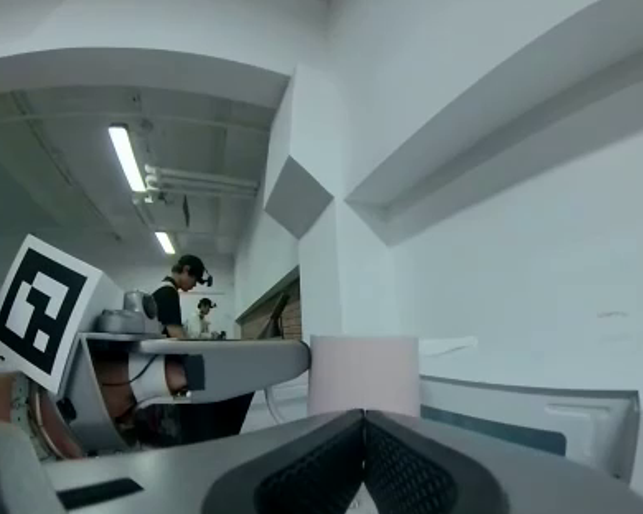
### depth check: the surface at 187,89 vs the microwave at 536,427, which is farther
the surface at 187,89

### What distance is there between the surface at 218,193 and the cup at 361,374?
345.2 cm

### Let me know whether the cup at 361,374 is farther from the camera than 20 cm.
nope

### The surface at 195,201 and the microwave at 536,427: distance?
420.8 cm

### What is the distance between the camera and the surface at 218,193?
318.5 cm

